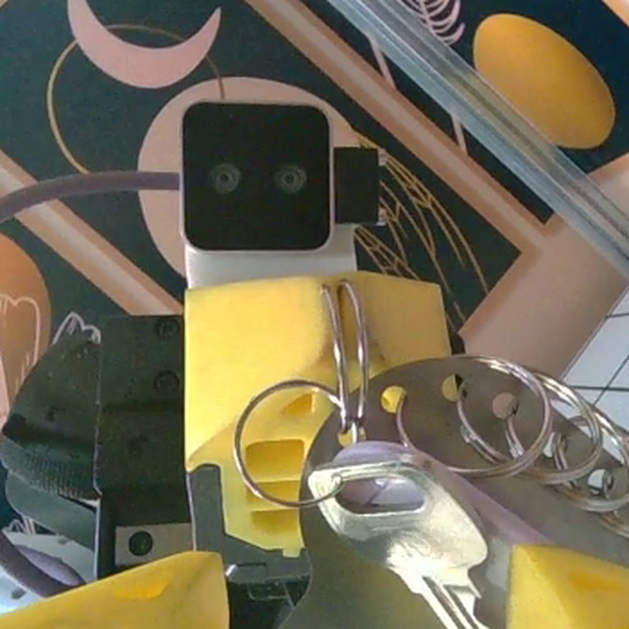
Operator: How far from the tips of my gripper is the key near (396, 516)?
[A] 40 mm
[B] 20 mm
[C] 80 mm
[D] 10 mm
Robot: B
